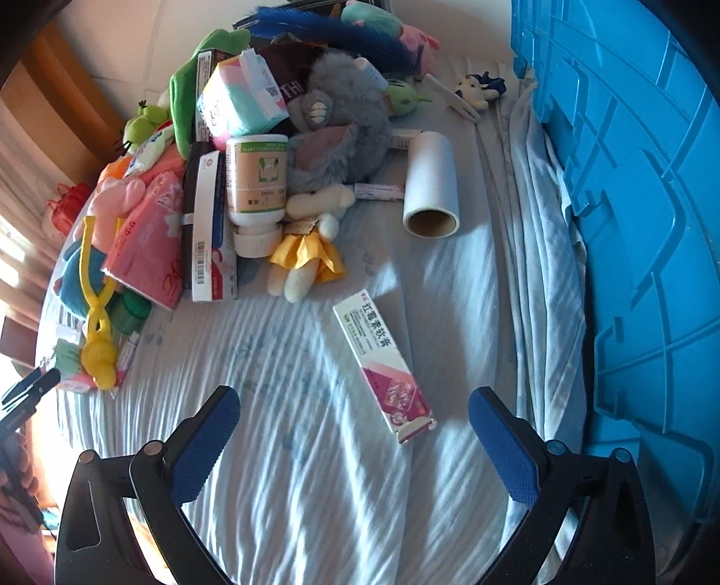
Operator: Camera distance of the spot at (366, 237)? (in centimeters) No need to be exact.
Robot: 23
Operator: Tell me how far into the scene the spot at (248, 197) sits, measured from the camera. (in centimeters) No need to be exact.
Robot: 19
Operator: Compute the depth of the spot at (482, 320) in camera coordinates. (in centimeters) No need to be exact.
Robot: 18
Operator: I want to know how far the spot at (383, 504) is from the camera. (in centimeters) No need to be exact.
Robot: 15
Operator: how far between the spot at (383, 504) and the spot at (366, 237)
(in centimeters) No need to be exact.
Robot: 21
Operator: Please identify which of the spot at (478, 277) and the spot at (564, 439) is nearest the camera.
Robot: spot at (564, 439)
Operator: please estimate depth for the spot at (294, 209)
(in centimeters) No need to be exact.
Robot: 22
